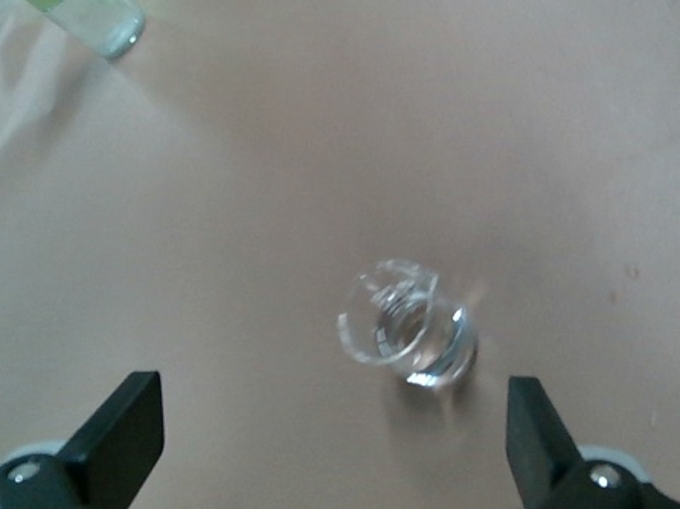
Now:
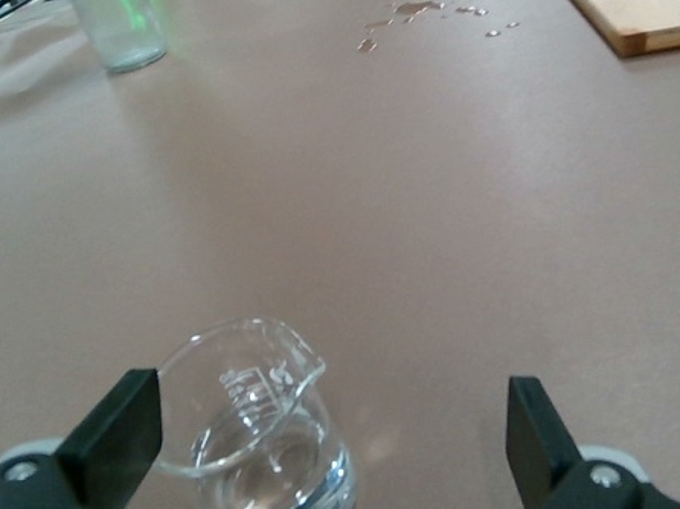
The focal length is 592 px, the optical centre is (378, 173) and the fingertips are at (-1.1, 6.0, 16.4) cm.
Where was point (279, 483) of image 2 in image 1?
[429, 338]
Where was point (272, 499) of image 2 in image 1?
[432, 347]
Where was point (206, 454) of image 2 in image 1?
[389, 344]
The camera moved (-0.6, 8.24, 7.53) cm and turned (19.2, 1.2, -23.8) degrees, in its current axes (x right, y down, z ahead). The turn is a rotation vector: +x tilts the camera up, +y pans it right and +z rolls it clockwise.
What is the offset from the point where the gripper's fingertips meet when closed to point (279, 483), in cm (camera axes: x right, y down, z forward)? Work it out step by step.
Match in image 1: (429, 338)
Lens distortion: small
Without the rotation = (429, 338) rotated by (-19.2, -1.2, 23.8) degrees = (296, 583)
Disparity in y = 583 − 483 = 100 px
Pixels from centre = 583 − 173 = 410 px
Depth = (focal length × move down − pixels from centre × move ahead) ÷ disparity = (592 × 8.24 − 410 × 7.53) ÷ 100 = (4878.08 − 3087.3) ÷ 100 = 1790.78 ÷ 100 = 17.9 cm
Right of the camera = (x − centre x) × depth ÷ focal length = (279 − 378) × 17.9 ÷ 592 = -3.0 cm
Down from the camera = (y − centre y) × depth ÷ focal length = (483 − 173) × 17.9 ÷ 592 = 9.4 cm
From the fingertips = (right, down, depth) − fingertips = (-3.0, 9.4, 17.9) − (-1.1, 6.0, 16.4) = (-1.9, 3.4, 1.5) cm
Would the fingertips close on that exact spot? no
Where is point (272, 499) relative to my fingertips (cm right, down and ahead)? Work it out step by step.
Match in image 1: (432, 347)
Lens distortion: small
Without the rotation = (432, 347) rotated by (-19.2, -1.2, 23.8) degrees = (294, 596)
Disparity in y = 596 − 499 = 97 px
Pixels from centre = 596 − 173 = 423 px
Depth = (focal length × move down − pixels from centre × move ahead) ÷ disparity = (592 × 8.24 − 423 × 7.53) ÷ 97 = (4878.08 − 3185.19) ÷ 97 = 1692.89 ÷ 97 = 17.5 cm
Right of the camera = (x − centre x) × depth ÷ focal length = (272 − 378) × 17.5 ÷ 592 = -3.1 cm
Down from the camera = (y − centre y) × depth ÷ focal length = (499 − 173) × 17.5 ÷ 592 = 9.6 cm
From the fingertips = (right, down, depth) − fingertips = (-3.1, 9.6, 17.5) − (-1.1, 6.0, 16.4) = (-2.0, 3.6, 1.1) cm
Would the fingertips close on that exact spot? no
